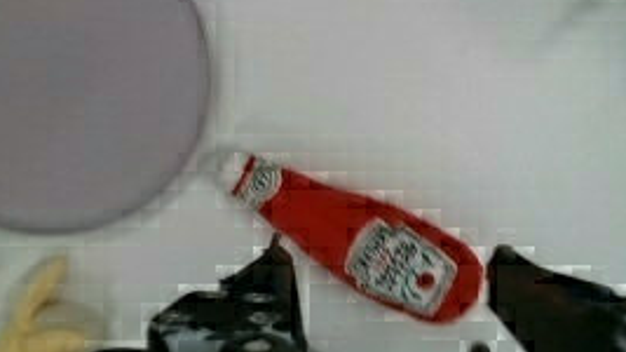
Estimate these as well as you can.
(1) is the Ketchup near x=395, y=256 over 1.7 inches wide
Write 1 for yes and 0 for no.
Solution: 1
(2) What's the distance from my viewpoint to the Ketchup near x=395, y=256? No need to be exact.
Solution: About 52 centimeters.
